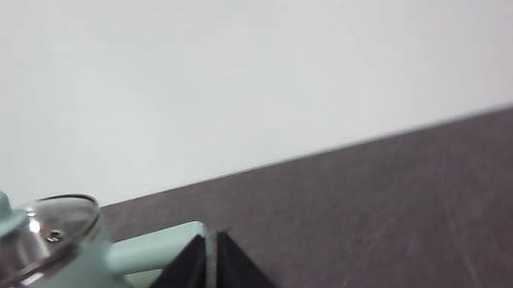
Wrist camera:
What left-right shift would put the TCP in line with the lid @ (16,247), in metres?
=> left: 0.145m
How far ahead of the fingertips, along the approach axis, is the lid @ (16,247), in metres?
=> approximately 0.178m
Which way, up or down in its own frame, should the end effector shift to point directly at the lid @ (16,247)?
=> down
